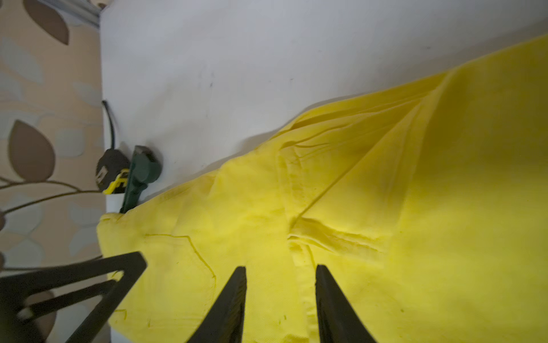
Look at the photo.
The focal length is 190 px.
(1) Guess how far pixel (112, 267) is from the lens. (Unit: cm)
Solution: About 12.7 centimetres.
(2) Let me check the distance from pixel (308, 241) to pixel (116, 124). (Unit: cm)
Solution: I get 43.8 centimetres.
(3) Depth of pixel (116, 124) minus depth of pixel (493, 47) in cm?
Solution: Pixel (116, 124) sits 24.2 centimetres further back.
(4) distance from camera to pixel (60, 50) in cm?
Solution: Looks like 43.9 centimetres.
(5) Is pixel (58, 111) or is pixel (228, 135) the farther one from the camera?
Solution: Probably pixel (58, 111).
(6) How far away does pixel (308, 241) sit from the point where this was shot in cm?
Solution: 19.0 centimetres or so.
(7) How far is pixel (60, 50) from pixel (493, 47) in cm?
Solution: That's roughly 74.3 centimetres.
